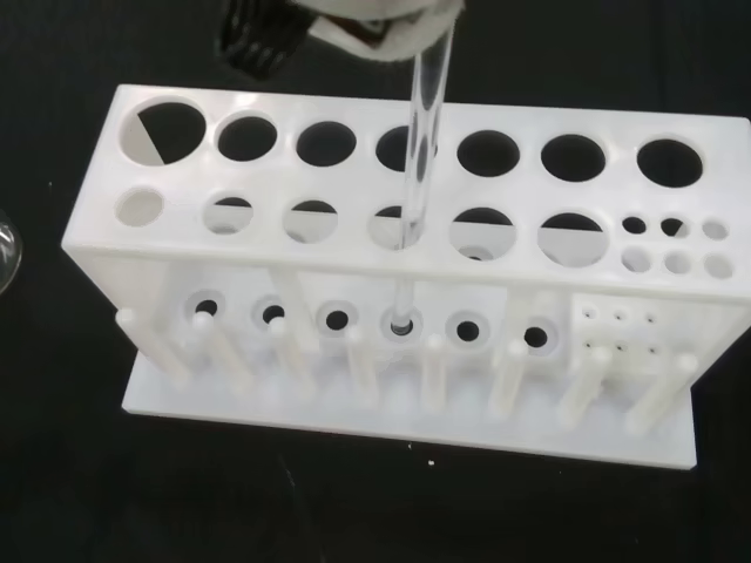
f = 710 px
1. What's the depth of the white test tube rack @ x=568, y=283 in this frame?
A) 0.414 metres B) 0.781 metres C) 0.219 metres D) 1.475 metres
C
